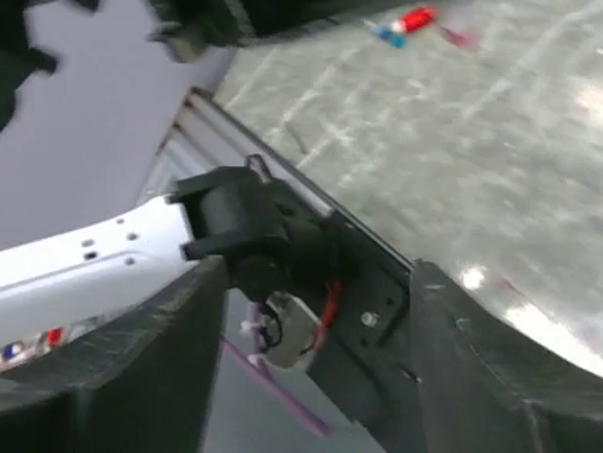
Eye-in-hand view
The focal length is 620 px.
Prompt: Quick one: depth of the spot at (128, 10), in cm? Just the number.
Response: 64.2

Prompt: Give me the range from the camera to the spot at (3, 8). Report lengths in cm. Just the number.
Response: 23.9

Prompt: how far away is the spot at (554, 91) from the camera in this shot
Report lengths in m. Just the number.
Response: 0.433

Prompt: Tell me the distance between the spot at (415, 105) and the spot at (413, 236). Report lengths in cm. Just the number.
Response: 11.2

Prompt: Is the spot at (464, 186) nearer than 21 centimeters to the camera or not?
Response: No

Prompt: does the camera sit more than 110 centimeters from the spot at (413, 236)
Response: No

